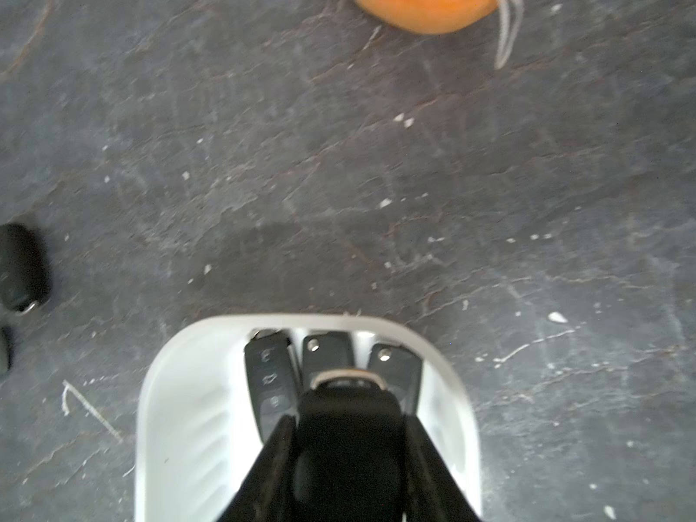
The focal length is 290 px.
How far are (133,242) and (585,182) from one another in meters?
0.32

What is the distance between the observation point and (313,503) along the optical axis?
73 millimetres

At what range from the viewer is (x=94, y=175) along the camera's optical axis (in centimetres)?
23.9

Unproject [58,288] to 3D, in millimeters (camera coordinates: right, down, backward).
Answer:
(-237, 21, -244)

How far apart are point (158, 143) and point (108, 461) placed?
0.23 m

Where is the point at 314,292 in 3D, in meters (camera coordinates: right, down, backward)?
(-0.023, 0.020, -0.201)

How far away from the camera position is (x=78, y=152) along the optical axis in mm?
243

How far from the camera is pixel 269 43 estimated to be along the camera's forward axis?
0.695 ft

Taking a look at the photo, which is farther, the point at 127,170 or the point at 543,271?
the point at 127,170

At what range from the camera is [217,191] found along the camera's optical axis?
0.22 m

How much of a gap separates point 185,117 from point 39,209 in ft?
0.50

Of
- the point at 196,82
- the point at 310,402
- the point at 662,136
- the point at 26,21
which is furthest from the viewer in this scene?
the point at 26,21

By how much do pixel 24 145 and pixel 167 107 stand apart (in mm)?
143

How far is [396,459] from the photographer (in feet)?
0.26

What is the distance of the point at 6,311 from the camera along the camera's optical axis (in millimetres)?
255

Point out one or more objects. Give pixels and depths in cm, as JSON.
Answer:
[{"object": "black car key", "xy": [347, 403], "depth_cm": 8.7}]

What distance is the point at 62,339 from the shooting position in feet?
0.80

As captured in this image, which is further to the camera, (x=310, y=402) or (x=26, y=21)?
(x=26, y=21)
